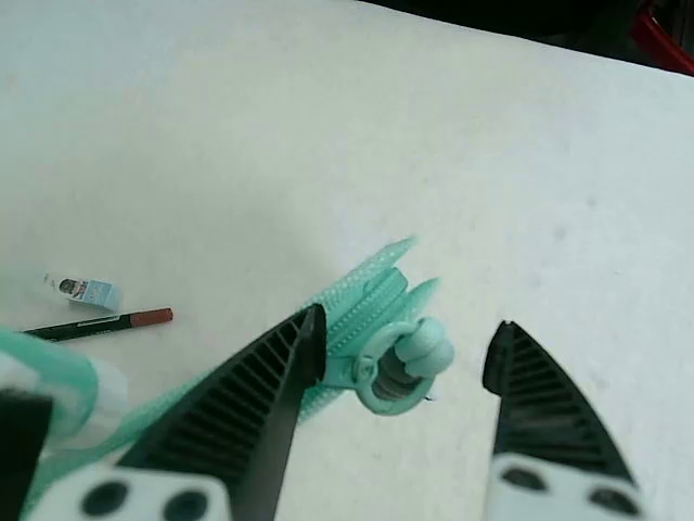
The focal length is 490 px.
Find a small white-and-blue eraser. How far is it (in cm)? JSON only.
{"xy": [82, 291], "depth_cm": 31.0}
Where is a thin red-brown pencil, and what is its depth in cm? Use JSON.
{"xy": [103, 321], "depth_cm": 30.7}
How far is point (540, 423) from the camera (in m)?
0.093
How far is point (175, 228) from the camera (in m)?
0.314
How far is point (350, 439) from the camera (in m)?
0.297
